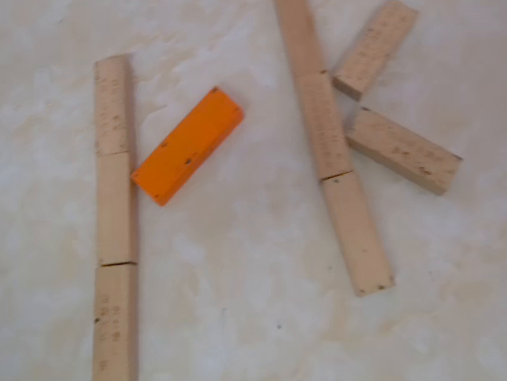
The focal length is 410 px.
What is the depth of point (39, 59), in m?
0.35
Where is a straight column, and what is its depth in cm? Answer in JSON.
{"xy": [115, 222], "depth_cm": 28.8}
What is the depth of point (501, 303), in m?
0.26
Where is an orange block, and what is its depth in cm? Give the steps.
Pixel: (188, 146)
Edge pixels: (145, 192), (232, 99)
Size in pixels = √((232 - 145)² + (192 - 99)²) = 127 px
True size ≈ 9.0 cm
Distance = focal length · true size / size in pixels = 410 · 9.0 / 127 = 29.1 cm
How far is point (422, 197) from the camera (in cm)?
28.6
